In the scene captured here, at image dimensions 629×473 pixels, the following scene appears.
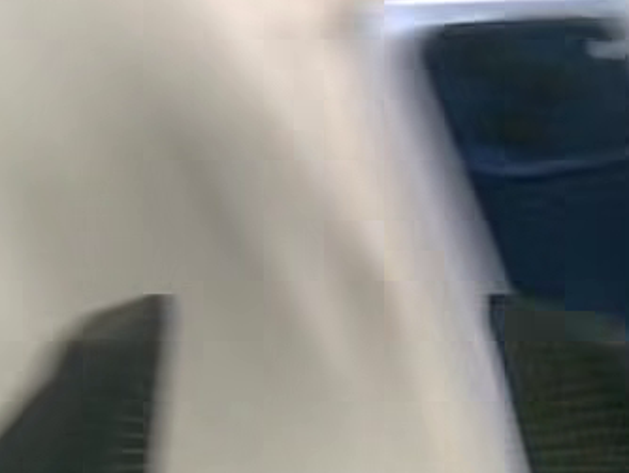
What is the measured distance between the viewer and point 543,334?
8.9cm

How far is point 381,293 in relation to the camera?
179 mm

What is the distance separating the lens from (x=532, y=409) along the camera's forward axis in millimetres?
89

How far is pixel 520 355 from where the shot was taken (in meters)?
0.093

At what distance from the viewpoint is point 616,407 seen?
0.071 meters

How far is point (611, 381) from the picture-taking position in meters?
0.073

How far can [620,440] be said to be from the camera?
69mm

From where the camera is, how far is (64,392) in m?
0.072
